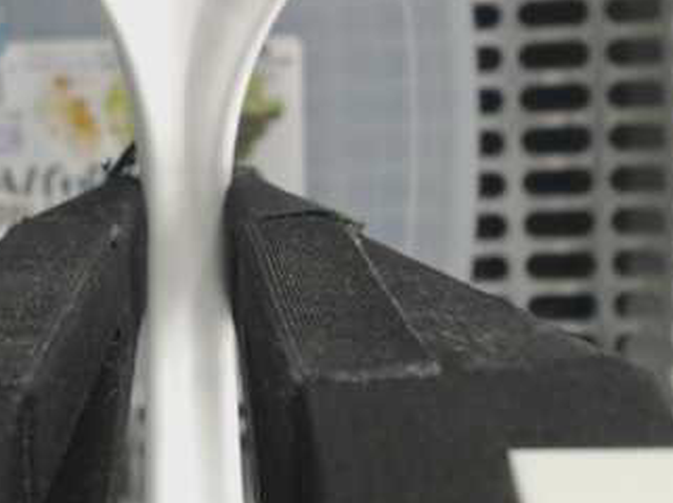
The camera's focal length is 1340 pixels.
the point at (592, 185) distance from viewpoint: 46.8 cm
the point at (569, 229) distance from viewpoint: 47.0 cm
the point at (573, 288) distance from viewpoint: 47.0 cm
the point at (300, 97) distance from viewpoint: 36.8 cm
the point at (279, 38) distance from viewpoint: 36.5 cm
the point at (552, 269) distance from viewpoint: 47.3 cm
